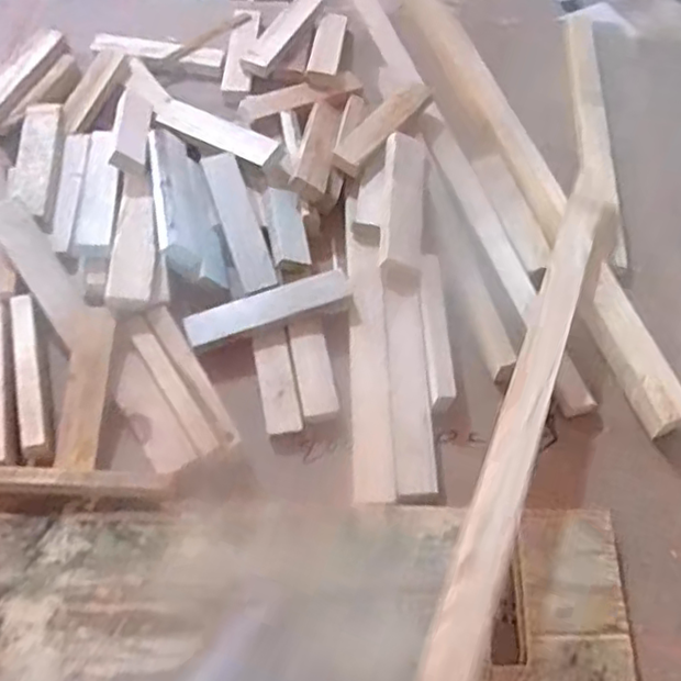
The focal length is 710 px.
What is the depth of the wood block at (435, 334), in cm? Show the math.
Edges: (425, 254), (445, 410)
Actual size ≈ 15.2 cm
Size in pixels = √((445 − 425)² + (410 − 254)²) = 157 px
Distance = focal length × actual size / size in pixels = 710 × 15.2 / 157 = 68.7 cm
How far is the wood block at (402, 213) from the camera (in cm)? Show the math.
Edges: (406, 134), (398, 292)
Actual size ≈ 16.4 cm
Size in pixels = √((406 − 398)² + (292 − 134)²) = 158 px
Distance = focal length × actual size / size in pixels = 710 × 16.4 / 158 = 73.7 cm
